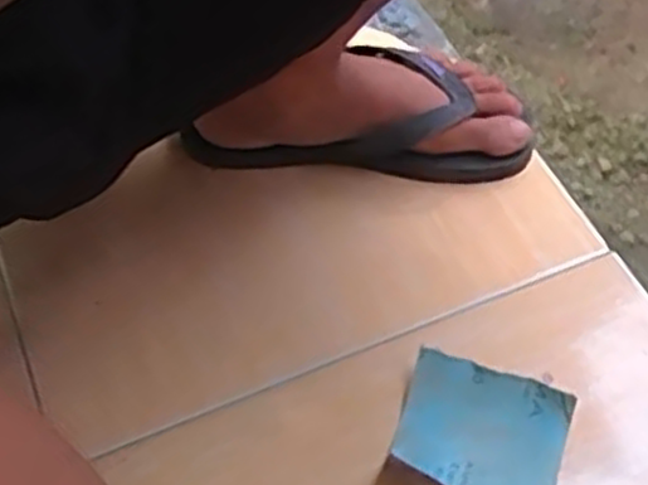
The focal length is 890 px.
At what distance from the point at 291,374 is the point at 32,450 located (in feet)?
0.807

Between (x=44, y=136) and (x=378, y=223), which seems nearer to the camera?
(x=44, y=136)

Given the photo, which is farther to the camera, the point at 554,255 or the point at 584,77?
the point at 584,77

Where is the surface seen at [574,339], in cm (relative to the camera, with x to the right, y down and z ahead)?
(16.7, 6.4, 58.2)

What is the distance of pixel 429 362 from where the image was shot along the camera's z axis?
0.557 metres

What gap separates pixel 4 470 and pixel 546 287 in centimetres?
38.8

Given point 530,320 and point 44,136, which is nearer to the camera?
point 44,136

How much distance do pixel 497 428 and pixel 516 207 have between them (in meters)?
0.183

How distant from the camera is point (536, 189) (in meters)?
0.663

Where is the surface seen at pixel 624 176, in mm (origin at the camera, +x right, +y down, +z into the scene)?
(435, -95, 1273)

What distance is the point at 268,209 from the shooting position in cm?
65.5

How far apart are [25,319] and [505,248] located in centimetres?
33.5

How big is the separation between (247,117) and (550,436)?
297 mm

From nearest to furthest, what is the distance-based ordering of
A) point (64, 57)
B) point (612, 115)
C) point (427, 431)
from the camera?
1. point (64, 57)
2. point (427, 431)
3. point (612, 115)

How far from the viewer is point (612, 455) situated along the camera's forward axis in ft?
1.748

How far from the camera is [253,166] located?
67.5 centimetres

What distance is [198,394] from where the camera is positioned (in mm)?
568

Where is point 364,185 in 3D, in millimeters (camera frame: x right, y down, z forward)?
(30, -42, 663)

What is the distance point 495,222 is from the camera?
638 mm

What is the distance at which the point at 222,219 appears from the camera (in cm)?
65.0

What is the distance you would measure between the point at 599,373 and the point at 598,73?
933 mm

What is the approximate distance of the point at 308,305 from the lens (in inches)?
23.97

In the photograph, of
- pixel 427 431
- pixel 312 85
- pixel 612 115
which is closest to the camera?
pixel 427 431
